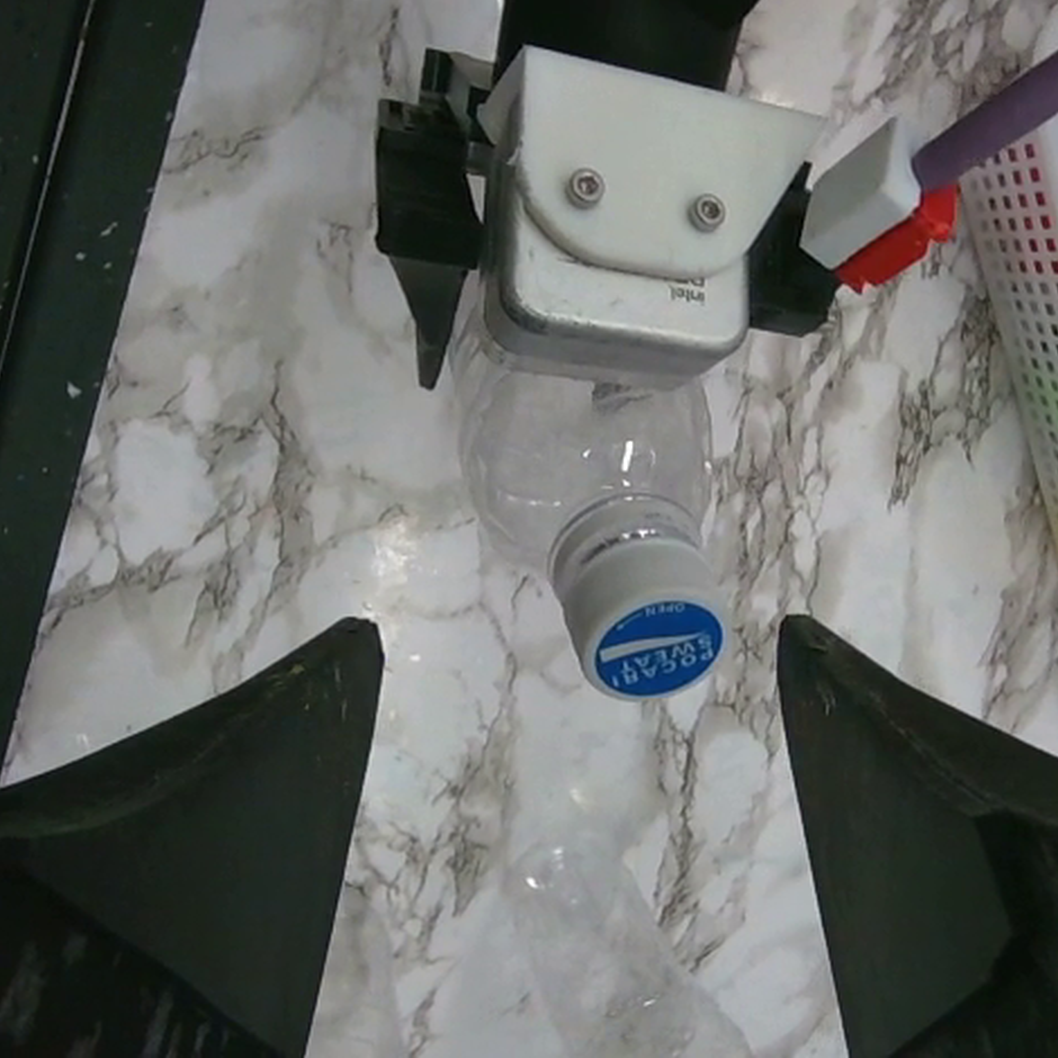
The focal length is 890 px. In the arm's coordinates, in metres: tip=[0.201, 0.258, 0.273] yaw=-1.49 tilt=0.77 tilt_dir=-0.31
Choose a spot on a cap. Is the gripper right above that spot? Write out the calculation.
Cap: at (642, 606)
Spot straight below the gripper: (546, 612)
Offset right in the image ≈ 0.013 m
Offset up in the image ≈ 0.003 m
Image right, in the arm's axes = (cos(yaw), sin(yaw)) = (cos(-1.49), sin(-1.49)) = (0.081, -0.997)
Image up, in the arm's axes = (-sin(yaw), cos(yaw)) = (0.997, 0.081)
Move = offset right × image right + offset up × image up = 0.013 × (0.081, -0.997) + 0.003 × (0.997, 0.081) = (0.004, -0.013) m
Target = tip + move = (0.201, 0.258) + (0.004, -0.013) = (0.205, 0.245) m
Distance to move = √(0.004² + (-0.013)²) = 0.014 m
Lined up (within 0.02 m)? 0.014 < 0.02, so yes
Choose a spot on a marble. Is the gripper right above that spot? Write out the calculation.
Marble: at (269, 494)
Spot straight below the gripper: (546, 612)
Offset right in the image ≈ -0.052 m
Offset up in the image ≈ -0.007 m (as if seen from straight overhead; perspective puts the point's pixel above the landing spot)
Image right, in the arm's axes = (cos(yaw), sin(yaw)) = (cos(-1.49), sin(-1.49)) = (0.081, -0.997)
Image up, in the arm's axes = (-sin(yaw), cos(yaw)) = (0.997, 0.081)
Move = offset right × image right + offset up × image up = -0.052 × (0.081, -0.997) + (-0.007) × (0.997, 0.081) = (-0.011, 0.051) m
Target = tip + move = (0.201, 0.258) + (-0.011, 0.051) = (0.190, 0.309) m
Distance to move = √((-0.011)² + 0.051²) = 0.052 m
Lined up (within 0.02 m)? 0.052 ≥ 0.02, so no
